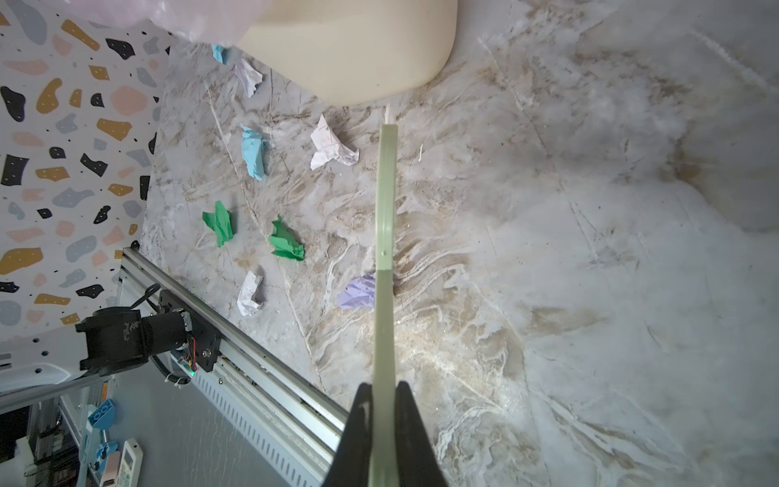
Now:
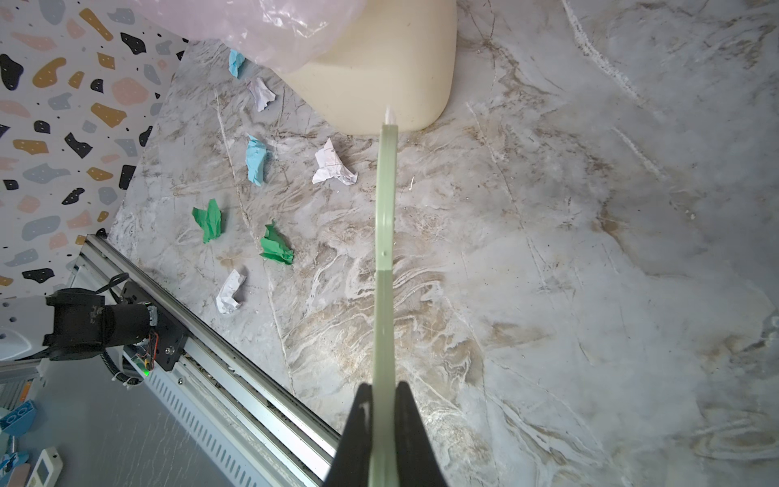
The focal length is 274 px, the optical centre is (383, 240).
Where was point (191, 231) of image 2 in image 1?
[207, 235]
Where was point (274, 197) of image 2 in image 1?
[277, 190]
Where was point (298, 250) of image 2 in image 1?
[308, 244]
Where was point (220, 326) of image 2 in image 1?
[247, 327]
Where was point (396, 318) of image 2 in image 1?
[418, 309]
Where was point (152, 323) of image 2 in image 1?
[188, 328]
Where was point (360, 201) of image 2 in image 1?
[365, 182]
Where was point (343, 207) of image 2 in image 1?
[348, 191]
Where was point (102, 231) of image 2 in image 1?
[136, 243]
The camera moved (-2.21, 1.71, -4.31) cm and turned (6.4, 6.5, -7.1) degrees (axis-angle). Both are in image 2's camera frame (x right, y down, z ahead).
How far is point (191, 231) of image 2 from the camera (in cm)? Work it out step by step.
In image 1: (207, 235)
Lens distortion: small
Without the rotation = (207, 235) rotated by (-6.4, -6.5, 7.1) degrees = (160, 241)
Parallax in x = 160 - 191 = -31 px
Pixels from centre = 160 - 383 = -223 px
Depth = (focal length * move right - pixels from centre * move ahead) / parallax = (274 * (-2.21) - (-223) * (-4.31)) / (-31) = (-605.54 - 961.13) / (-31) = -1566.67 / (-31) = 50.5 cm
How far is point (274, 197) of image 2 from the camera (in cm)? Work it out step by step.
In image 1: (277, 190)
Lens distortion: small
Without the rotation = (277, 190) rotated by (-6.4, -6.5, 7.1) degrees = (247, 204)
Parallax in x = 247 - 274 = -27 px
Pixels from centre = 247 - 383 = -136 px
Depth = (focal length * move right - pixels from centre * move ahead) / parallax = (274 * (-2.21) - (-136) * (-4.31)) / (-27) = (-605.54 - 586.16) / (-27) = -1191.7 / (-27) = 44.1 cm
